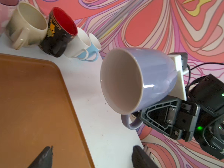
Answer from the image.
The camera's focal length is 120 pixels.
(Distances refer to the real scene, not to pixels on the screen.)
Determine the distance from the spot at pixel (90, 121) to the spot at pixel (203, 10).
They're about 707 mm apart.
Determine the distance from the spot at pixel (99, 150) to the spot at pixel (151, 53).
They're about 361 mm apart.
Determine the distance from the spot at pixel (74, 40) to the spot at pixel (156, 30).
They're about 495 mm apart.
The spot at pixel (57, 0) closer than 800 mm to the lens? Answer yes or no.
yes
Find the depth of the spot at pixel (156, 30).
738 mm or so.
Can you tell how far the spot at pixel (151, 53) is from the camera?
About 173 mm.
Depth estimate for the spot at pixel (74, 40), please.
Around 446 mm.
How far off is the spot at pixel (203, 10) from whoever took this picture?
It's about 659 mm away.
